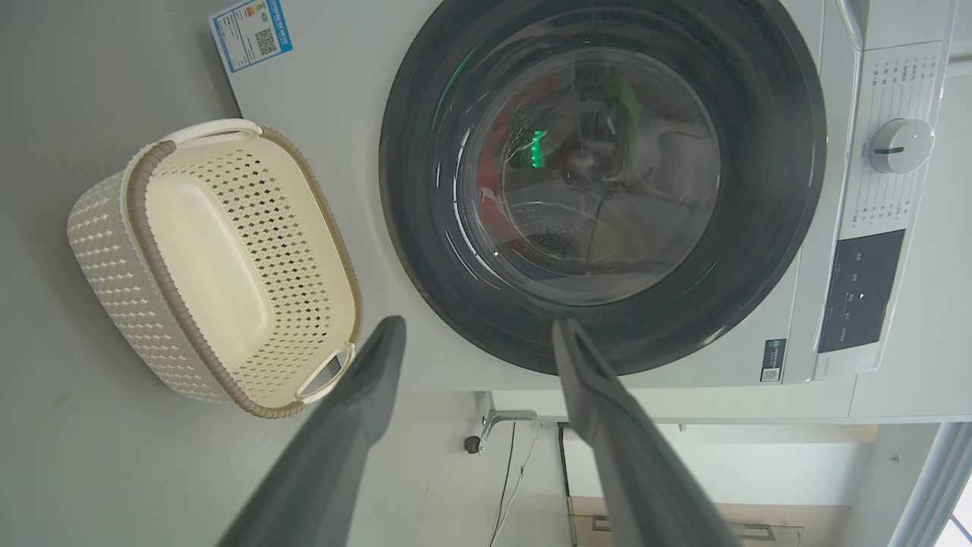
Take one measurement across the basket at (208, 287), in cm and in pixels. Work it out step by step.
True size ≈ 23.0 cm
Opposite edges: (126, 337), (329, 214)
Size in pixels = √((329 − 126)² + (337 − 214)²) = 237 px
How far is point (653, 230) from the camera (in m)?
0.431
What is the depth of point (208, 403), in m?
0.438
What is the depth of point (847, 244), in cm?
38.9
